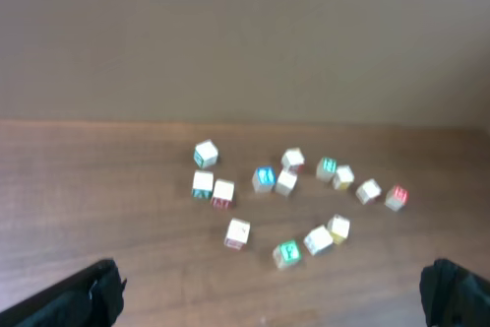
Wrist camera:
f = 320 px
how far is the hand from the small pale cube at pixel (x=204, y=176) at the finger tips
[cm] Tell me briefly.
The small pale cube at pixel (x=204, y=176) lies roughly 43.8 cm from the fingertips.
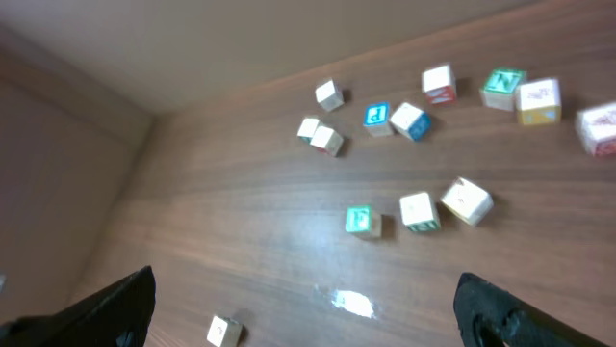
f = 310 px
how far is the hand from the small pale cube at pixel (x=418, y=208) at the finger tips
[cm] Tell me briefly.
The small pale cube at pixel (x=418, y=208) lies roughly 24.5 cm from the fingertips.
